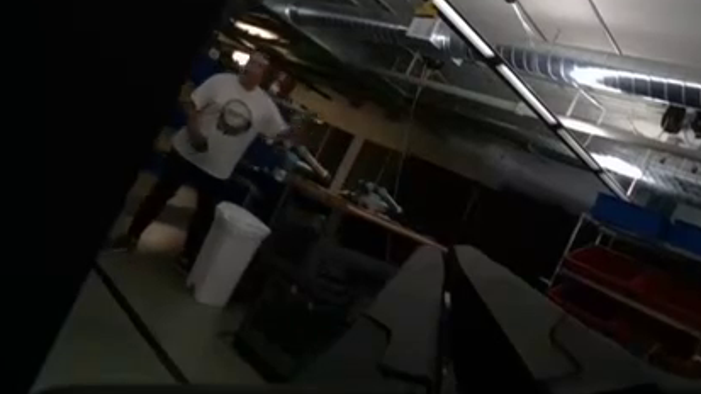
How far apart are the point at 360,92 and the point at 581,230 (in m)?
2.407

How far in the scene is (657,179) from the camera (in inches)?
160.57

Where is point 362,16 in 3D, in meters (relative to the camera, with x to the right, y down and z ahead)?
(0.113, -1.650, 4.973)

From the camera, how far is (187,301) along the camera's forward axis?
3.719 metres

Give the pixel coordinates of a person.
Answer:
(216,140)

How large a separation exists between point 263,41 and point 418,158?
74.60 inches

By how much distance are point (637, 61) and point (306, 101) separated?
2917 millimetres

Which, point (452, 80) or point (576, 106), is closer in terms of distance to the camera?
point (576, 106)

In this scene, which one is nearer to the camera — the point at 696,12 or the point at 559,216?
the point at 696,12

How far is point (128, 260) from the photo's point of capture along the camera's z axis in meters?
3.988

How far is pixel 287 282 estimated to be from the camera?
3.282 metres

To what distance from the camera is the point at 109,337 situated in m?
2.783

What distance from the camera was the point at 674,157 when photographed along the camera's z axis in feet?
13.380

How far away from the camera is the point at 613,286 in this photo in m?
3.729

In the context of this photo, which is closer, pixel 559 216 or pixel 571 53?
pixel 571 53

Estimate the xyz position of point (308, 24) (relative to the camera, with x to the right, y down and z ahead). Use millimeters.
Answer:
(-393, -1629, 5197)

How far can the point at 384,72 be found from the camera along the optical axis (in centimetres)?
519.4

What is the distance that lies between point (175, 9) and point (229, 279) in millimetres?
2850
